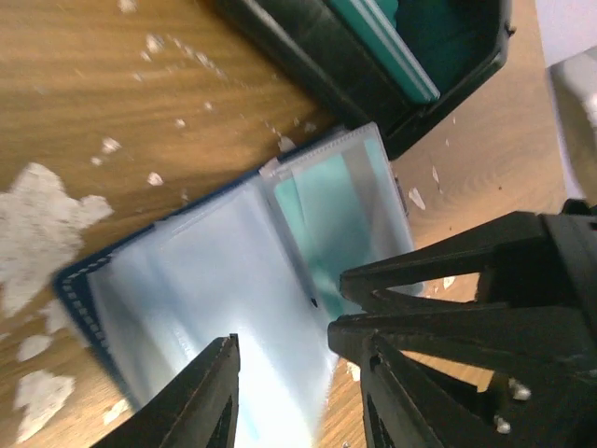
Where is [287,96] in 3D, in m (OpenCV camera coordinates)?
(-0.005, -0.064, 0.177)

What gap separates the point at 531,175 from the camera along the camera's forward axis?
16.85 inches

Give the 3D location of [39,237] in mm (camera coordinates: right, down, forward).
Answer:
(-76, 3, 107)

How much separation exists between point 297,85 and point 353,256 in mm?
89

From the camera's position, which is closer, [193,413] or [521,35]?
[193,413]

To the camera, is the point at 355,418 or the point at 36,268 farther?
the point at 355,418

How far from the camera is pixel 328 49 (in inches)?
5.57

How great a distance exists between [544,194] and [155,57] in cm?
48.8

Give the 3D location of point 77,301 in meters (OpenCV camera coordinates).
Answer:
(-0.067, 0.023, 0.111)

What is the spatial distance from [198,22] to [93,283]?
109mm

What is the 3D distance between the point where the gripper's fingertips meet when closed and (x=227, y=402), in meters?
0.02

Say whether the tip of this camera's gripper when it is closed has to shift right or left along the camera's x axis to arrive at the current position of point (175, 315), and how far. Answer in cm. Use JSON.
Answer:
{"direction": "left", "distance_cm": 4.1}

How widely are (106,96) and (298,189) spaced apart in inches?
3.05

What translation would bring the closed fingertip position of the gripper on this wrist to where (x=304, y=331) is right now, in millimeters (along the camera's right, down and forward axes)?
(2, 11, 65)

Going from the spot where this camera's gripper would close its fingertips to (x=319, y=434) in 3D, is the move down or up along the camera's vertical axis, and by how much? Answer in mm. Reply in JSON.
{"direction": "down", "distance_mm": 65}

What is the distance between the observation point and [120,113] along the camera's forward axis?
125 millimetres

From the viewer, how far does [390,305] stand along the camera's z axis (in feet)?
0.52

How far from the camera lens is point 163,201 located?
0.437 feet

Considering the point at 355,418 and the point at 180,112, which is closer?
the point at 180,112

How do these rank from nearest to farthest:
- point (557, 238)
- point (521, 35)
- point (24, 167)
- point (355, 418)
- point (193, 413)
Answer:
point (193, 413)
point (24, 167)
point (557, 238)
point (355, 418)
point (521, 35)

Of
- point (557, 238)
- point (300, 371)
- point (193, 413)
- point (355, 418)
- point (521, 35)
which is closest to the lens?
point (193, 413)

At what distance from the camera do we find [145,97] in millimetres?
131

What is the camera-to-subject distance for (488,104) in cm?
35.3

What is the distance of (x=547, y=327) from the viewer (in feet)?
0.33

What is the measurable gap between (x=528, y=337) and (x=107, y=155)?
14.0cm

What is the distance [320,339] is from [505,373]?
3.20 inches

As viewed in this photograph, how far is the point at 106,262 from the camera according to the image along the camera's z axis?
4.37 inches
